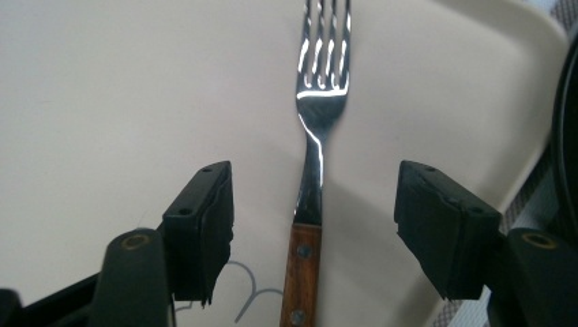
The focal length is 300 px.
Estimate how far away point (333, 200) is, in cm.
13.6
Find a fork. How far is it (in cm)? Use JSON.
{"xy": [323, 78], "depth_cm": 14.3}
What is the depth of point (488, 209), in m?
0.068
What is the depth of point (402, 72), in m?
0.138
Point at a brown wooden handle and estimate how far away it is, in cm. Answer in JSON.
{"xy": [301, 275], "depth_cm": 11.1}
